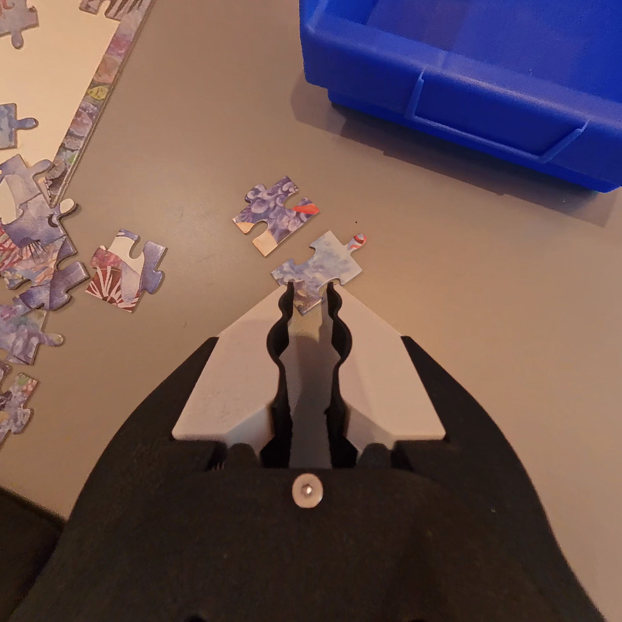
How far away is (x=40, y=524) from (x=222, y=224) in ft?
0.635

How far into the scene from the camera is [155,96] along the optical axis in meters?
0.185

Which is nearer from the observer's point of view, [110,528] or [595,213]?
[110,528]

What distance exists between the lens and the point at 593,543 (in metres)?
0.136

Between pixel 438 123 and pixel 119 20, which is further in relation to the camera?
pixel 119 20

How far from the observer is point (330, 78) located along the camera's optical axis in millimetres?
143

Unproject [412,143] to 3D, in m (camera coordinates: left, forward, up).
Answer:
(-0.068, 0.174, 0.112)

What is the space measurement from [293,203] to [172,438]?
15.0cm

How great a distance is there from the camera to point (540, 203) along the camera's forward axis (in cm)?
16.5

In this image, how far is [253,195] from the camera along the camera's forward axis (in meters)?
0.171

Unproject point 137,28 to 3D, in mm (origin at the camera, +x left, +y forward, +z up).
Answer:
(129, 194, 210)

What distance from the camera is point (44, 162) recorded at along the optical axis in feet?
0.585

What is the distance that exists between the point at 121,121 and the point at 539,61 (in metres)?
0.290

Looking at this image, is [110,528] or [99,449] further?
[99,449]

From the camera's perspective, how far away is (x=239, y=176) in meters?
0.175

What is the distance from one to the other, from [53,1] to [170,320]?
0.269m

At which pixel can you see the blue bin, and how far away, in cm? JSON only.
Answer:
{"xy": [471, 84], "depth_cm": 12.1}

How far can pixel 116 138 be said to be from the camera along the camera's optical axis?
18.1cm
